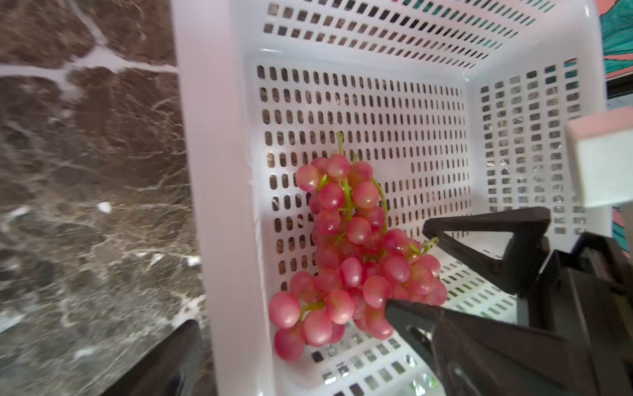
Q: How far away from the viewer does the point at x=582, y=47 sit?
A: 22.5cm
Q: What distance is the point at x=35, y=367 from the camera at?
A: 13.3cm
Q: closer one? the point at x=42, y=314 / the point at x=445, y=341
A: The point at x=445, y=341
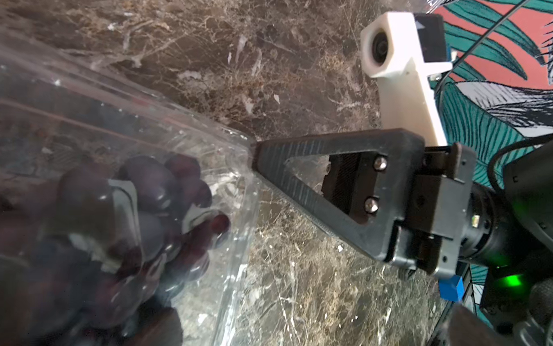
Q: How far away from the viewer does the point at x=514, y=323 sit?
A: 14.5cm
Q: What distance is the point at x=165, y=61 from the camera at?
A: 18.3cm
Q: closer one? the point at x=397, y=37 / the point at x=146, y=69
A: The point at x=397, y=37
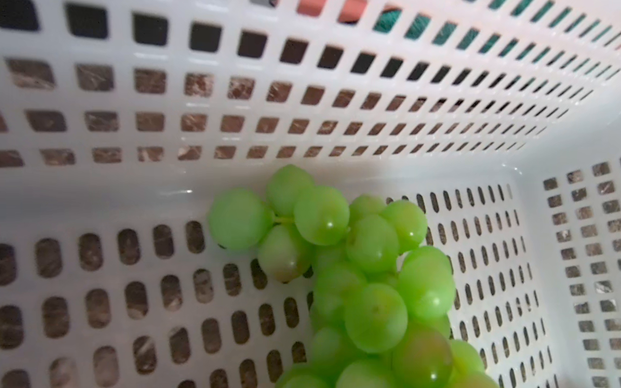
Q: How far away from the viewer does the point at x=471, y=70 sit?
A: 12.4cm
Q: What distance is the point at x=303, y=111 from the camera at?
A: 12.0cm
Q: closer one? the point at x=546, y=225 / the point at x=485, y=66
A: The point at x=485, y=66
